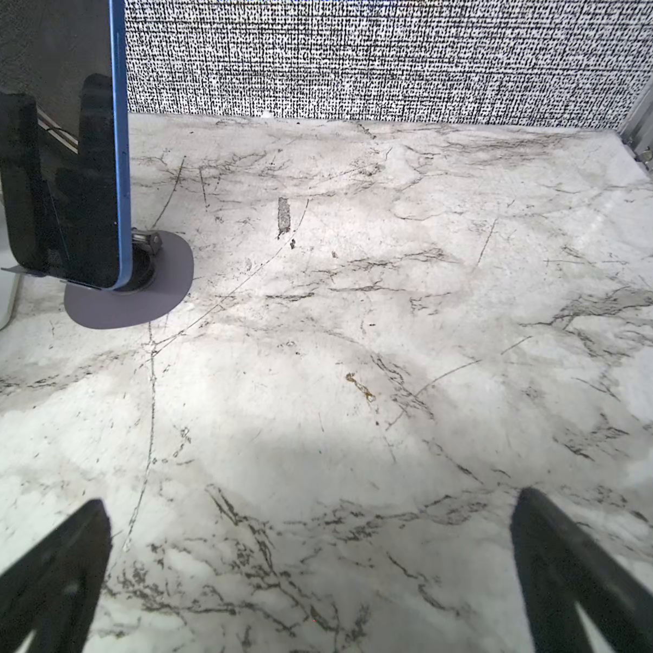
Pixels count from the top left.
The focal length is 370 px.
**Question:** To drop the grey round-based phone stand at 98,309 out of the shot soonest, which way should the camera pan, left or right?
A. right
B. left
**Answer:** A.

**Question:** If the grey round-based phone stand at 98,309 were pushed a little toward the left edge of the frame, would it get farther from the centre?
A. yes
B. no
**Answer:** A.

